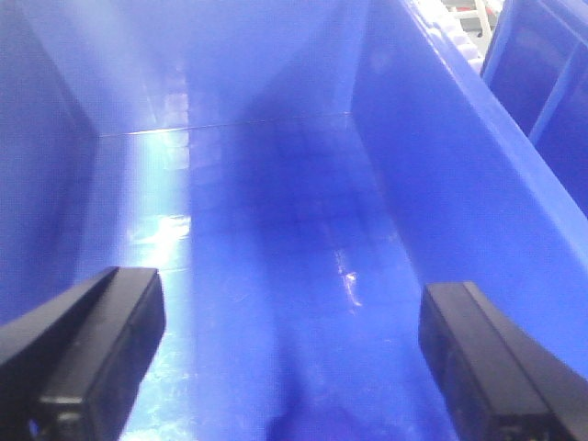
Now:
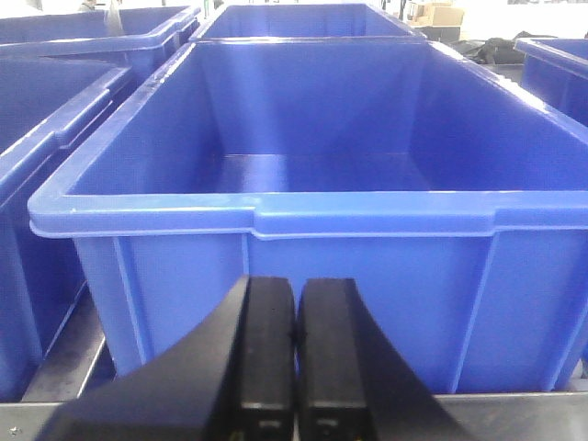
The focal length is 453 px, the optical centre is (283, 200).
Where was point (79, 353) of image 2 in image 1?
out of view
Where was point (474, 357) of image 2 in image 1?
out of view
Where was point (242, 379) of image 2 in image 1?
on the gripper
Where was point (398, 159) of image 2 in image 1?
[335, 128]
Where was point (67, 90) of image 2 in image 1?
out of view
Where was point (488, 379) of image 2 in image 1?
out of view
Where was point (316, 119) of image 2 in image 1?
[220, 82]
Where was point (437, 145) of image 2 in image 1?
[387, 136]
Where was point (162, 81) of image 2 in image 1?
out of view
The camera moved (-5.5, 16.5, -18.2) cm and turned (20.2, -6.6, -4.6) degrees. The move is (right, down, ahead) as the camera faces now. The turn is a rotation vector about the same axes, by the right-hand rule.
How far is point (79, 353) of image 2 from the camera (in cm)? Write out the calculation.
Match in image 1: out of view, so can't triangulate
Depth by eye ≈ 33.5 cm
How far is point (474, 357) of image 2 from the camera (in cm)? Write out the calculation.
Match in image 1: out of view, so can't triangulate
Depth by eye ≈ 29.7 cm
